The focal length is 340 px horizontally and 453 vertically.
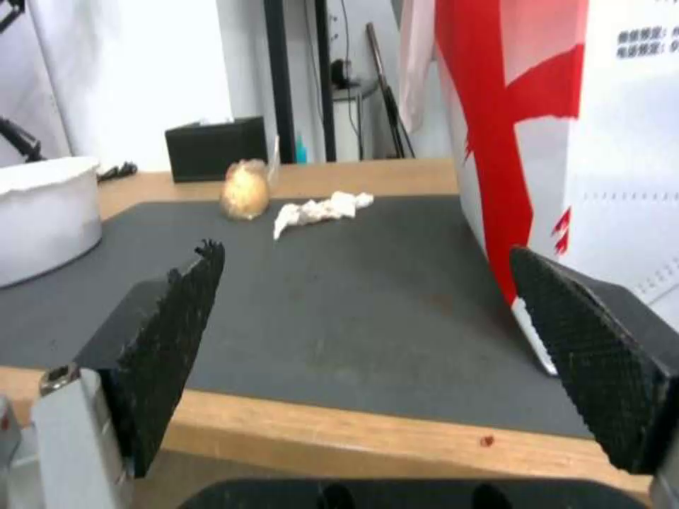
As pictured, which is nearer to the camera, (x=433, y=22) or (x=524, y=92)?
(x=524, y=92)

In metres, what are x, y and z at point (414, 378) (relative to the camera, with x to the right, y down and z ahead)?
(0.056, 0.070, 0.261)

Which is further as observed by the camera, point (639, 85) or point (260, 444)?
point (260, 444)

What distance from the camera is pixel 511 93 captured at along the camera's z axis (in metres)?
0.222

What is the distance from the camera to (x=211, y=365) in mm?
298

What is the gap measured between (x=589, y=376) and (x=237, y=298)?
341 mm

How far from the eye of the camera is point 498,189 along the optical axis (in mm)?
249

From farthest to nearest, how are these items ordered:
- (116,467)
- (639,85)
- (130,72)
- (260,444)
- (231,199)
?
(130,72), (231,199), (260,444), (639,85), (116,467)

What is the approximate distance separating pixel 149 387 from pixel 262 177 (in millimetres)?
538

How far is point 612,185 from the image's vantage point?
20.3 centimetres

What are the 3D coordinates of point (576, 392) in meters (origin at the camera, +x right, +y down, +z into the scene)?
(0.064, 0.027, 0.092)

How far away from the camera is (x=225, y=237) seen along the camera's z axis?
525 mm

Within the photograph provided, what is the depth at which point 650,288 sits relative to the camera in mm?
213

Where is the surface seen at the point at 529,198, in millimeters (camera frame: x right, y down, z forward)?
(125, -29, 227)

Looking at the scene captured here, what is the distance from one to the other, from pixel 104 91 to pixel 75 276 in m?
0.666

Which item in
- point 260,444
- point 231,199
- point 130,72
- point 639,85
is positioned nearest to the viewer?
point 639,85

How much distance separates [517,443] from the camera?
21.1 cm

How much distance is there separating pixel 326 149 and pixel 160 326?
1.522m

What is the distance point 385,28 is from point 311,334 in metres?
2.622

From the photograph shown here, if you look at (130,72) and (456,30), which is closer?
(456,30)

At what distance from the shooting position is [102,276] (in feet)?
1.504

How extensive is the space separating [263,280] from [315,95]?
1313 millimetres

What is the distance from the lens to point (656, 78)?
18.5 centimetres
